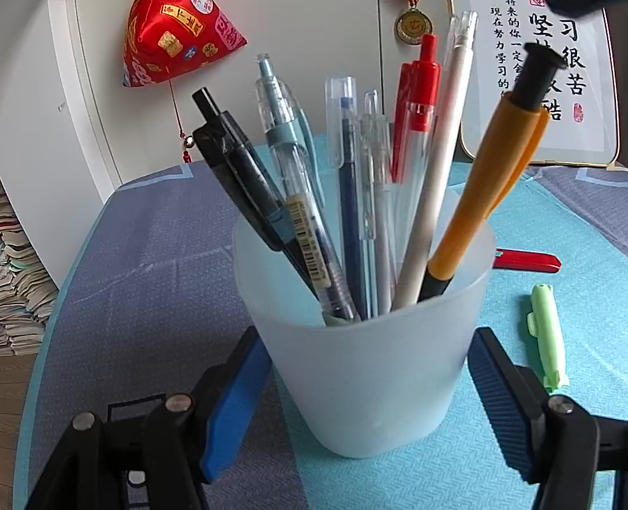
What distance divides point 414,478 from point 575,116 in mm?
359

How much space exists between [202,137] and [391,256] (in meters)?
0.069

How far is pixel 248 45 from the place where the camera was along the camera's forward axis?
1.631ft

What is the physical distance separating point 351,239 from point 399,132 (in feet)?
0.123

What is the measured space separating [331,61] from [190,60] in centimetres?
23.7

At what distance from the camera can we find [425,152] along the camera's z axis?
0.105 m

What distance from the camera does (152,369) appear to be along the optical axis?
18.1cm

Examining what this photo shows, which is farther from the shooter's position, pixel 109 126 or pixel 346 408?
pixel 109 126

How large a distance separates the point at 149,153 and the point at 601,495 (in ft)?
2.331

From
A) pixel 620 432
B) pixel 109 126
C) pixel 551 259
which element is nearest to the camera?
pixel 620 432

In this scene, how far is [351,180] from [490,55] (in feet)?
0.927

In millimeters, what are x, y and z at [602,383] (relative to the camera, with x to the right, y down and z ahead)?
(140, 67, 124)

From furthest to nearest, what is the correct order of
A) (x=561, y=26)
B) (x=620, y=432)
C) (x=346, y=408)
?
(x=561, y=26) > (x=346, y=408) > (x=620, y=432)

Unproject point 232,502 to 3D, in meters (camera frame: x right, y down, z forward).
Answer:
(-0.039, 0.104, 0.121)

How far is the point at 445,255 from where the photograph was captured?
96mm

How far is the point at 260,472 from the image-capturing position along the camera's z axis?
5.17 inches

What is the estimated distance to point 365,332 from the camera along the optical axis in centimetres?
7.5

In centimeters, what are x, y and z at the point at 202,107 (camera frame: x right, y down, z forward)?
(-3.5, -4.4, 9.7)

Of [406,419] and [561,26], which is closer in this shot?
[406,419]

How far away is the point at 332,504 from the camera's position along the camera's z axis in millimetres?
117

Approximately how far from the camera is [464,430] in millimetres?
130

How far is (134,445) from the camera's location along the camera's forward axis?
0.233ft

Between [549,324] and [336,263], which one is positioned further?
[549,324]
